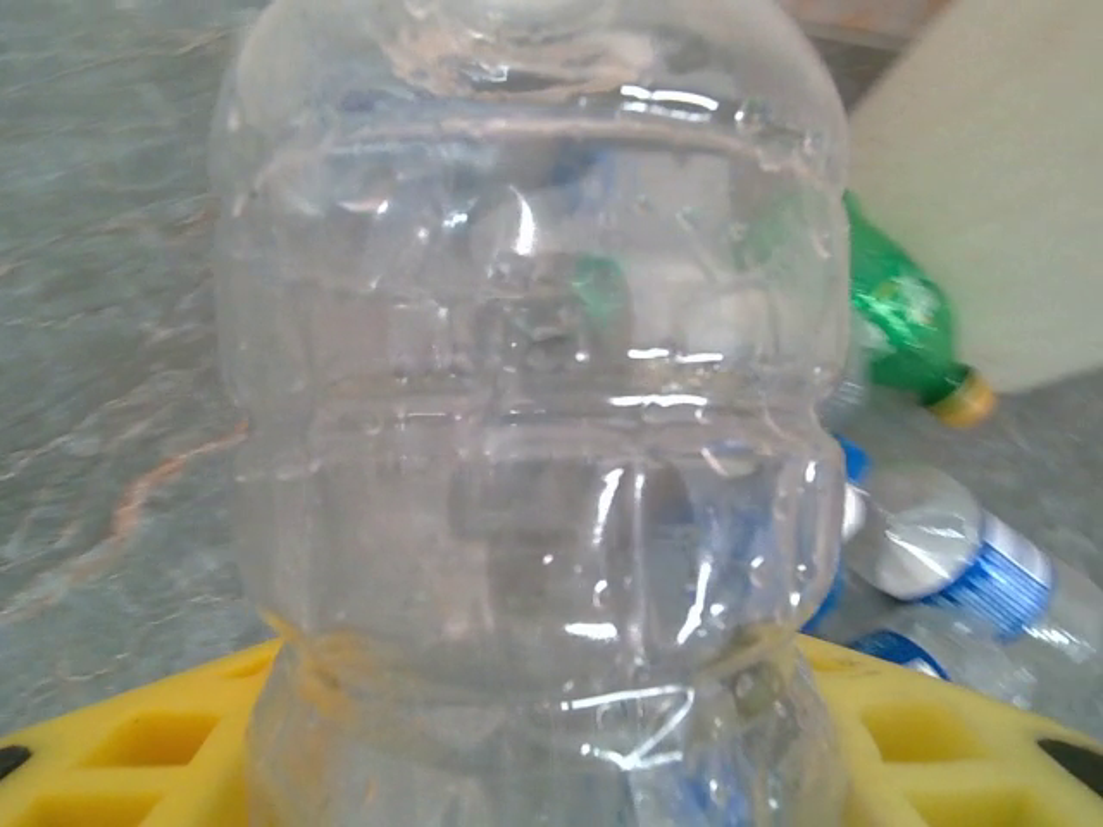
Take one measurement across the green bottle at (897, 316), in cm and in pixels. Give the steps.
Real size ≈ 12.4 cm
Edges: (850, 221), (951, 424)
Size in the image = √((951 − 850)² + (424 − 221)²) = 227 px
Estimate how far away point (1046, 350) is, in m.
0.37
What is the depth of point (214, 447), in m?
0.24
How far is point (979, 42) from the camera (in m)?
0.33
